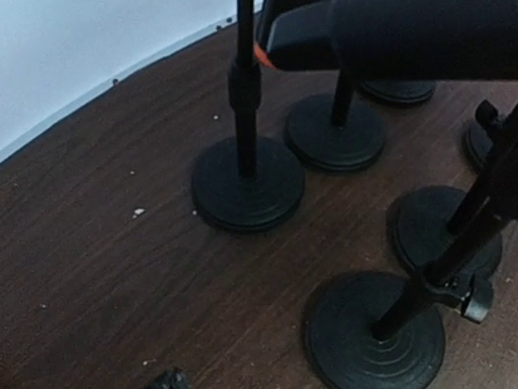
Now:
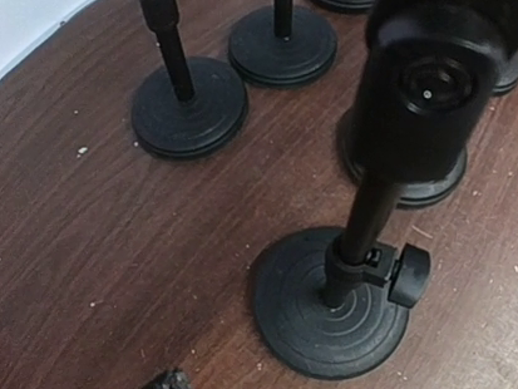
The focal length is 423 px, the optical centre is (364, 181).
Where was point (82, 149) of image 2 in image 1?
[138, 210]
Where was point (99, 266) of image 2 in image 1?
[154, 326]
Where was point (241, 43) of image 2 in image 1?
[299, 127]
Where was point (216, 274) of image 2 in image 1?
[273, 343]
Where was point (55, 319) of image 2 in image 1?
[104, 372]
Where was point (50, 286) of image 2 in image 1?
[100, 340]
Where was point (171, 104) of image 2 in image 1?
[233, 179]
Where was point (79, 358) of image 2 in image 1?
out of view
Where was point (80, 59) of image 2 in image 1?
[137, 121]
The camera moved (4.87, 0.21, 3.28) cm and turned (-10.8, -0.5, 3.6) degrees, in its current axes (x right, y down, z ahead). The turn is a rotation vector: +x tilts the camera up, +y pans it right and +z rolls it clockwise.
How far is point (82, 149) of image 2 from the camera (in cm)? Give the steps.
Match in image 1: (138, 210)
Lens distortion: too large to triangulate
Depth by eye ≈ 32.7 cm
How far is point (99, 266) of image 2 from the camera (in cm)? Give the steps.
Match in image 1: (154, 326)
Lens distortion: too large to triangulate
Depth by eye ≈ 28.6 cm
